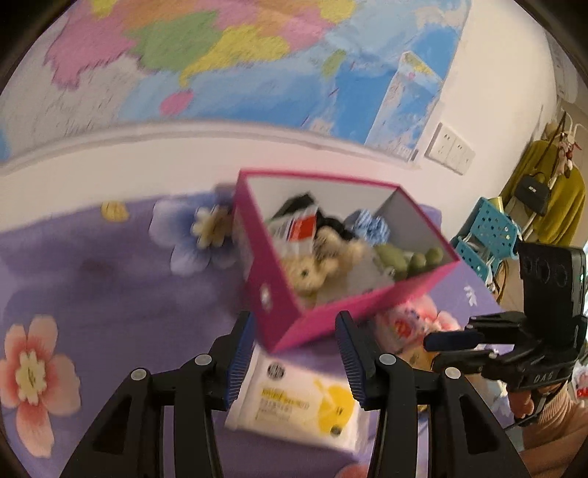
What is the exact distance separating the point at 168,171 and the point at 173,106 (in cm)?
8.1

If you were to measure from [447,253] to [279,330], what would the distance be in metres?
0.280

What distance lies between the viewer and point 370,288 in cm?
25.1

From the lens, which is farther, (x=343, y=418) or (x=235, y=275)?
(x=235, y=275)

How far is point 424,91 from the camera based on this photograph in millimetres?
259

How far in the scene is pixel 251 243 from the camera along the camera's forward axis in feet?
0.711

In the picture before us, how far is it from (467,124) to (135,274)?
702mm

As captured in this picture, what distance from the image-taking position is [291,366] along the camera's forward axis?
0.199 metres

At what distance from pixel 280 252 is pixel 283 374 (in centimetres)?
12.5

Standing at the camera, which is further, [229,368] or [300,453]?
[300,453]

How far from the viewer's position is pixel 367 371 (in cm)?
7.1

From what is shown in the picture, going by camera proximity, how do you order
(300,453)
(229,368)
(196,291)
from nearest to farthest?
1. (229,368)
2. (300,453)
3. (196,291)

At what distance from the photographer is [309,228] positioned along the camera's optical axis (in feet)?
0.807

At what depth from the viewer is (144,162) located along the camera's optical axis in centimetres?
20.2

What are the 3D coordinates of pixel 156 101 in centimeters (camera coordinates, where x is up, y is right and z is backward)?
(16.2, -14.3, -15.8)

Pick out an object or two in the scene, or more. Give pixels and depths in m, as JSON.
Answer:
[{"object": "pink box", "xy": [279, 294], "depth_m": 0.170}, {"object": "wipes pack", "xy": [297, 405], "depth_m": 0.170}, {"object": "purple floral cloth", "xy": [110, 287], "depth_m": 0.196}]

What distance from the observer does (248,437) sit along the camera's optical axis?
0.476 feet

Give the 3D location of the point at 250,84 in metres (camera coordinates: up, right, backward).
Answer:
(0.190, -0.049, -0.190)
